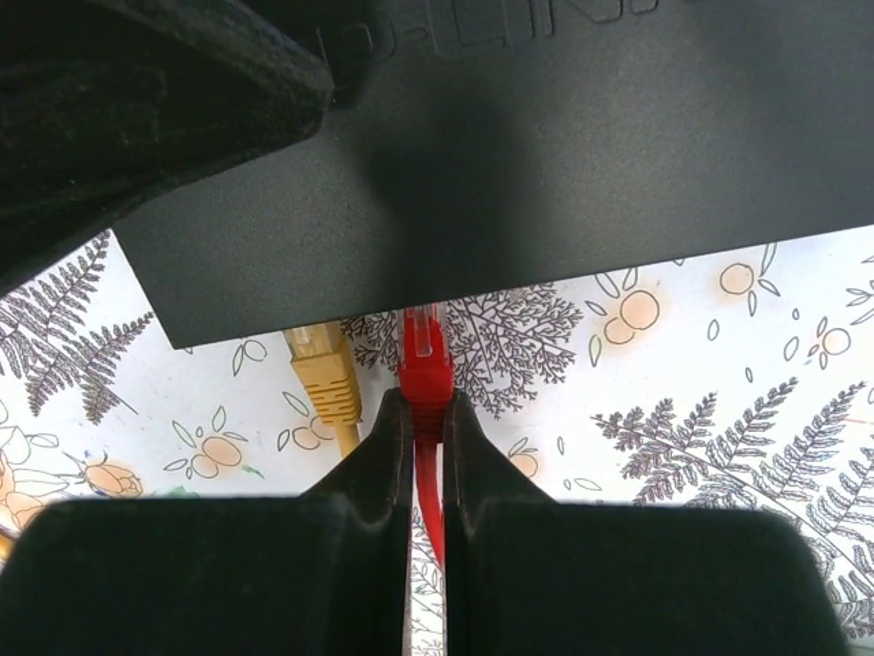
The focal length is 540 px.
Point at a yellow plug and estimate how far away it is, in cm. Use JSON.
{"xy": [322, 365], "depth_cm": 13.2}
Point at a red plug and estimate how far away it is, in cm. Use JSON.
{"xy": [426, 372], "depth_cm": 12.5}
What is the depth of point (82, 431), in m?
0.171
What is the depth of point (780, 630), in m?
0.030
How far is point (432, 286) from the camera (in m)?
0.110
